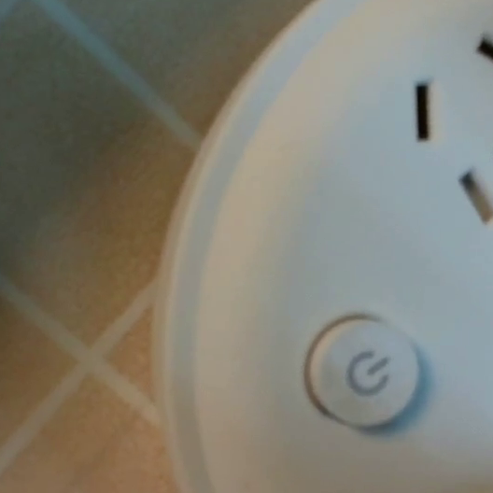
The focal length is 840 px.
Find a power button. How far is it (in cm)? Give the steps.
Position in the image: (361, 371)
Endpoints: (310, 353), (415, 392)
Apparent size = √((415 - 310)² + (392 - 353)²) = 112 px
Real size ≈ 1.6 cm
Distance from the camera = focal length · real size / apparent size = 840 · 1.6 / 112 = 12.0 cm
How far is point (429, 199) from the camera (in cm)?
11.4
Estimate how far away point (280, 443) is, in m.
0.115
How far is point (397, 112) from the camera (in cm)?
11.2
